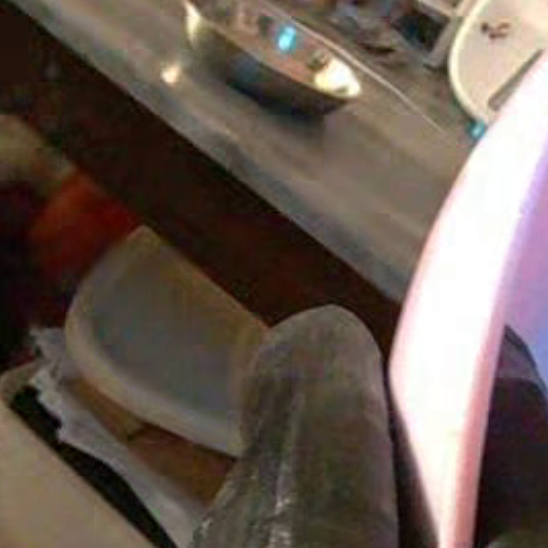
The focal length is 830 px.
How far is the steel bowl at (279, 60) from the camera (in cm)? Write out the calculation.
Real span ≈ 11.8 cm
Edges: (185, 8), (350, 100)
Span in pixels = √((350 - 185)² + (100 - 8)²) = 189 px
Distance from the camera = focal length × real span / span in pixels = 830 × 11.8 / 189 = 51.8 cm
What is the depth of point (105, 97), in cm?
50.3
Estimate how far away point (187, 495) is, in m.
0.812
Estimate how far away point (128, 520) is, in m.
0.838
